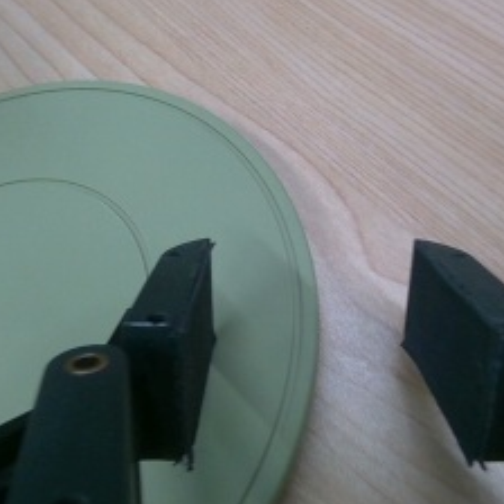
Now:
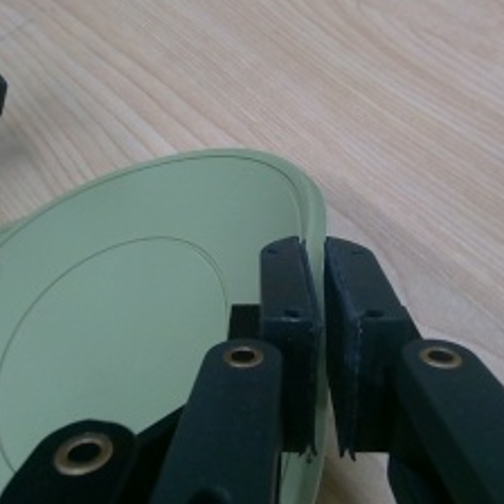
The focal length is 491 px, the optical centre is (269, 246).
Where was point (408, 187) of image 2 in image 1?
[365, 113]
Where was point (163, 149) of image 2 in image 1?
[71, 68]
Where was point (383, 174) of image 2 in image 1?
[336, 97]
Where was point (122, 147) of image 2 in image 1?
[23, 67]
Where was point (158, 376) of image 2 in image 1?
[57, 346]
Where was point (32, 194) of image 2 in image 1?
out of view
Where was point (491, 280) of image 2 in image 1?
[461, 221]
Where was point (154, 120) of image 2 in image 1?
[62, 34]
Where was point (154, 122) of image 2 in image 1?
[62, 37]
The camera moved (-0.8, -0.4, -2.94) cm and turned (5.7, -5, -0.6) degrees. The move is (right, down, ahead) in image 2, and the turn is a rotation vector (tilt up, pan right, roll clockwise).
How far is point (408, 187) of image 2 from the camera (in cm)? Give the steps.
Same point in image 1: (365, 113)
Lens distortion: small
With the camera's turn undone = (365, 113) rotated by (-5.7, 5, 0.6) degrees = (409, 163)
Parallax in y = 163 - 187 = -24 px
Pixels from centre = 163 - 246 = -83 px
Depth = (focal length · move down - pixels from centre · move ahead) / parallax = (491 · (-0.4) - (-83) · (-2.94)) / (-24) = (-196.4 - 244.02) / (-24) = -440.42 / (-24) = 18.4 cm
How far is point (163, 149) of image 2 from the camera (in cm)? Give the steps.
Same point in image 1: (71, 68)
Lens distortion: small
With the camera's turn undone = (71, 68) rotated by (-5.7, 5, 0.6) degrees = (126, 124)
Parallax in x = 126 - 163 = -37 px
Pixels from centre = 126 - 269 = -143 px
Depth = (focal length · move right - pixels from centre · move ahead) / parallax = (491 · (-0.8) - (-143) · (-2.94)) / (-37) = (-392.8 - 420.42) / (-37) = -813.22 / (-37) = 22.0 cm
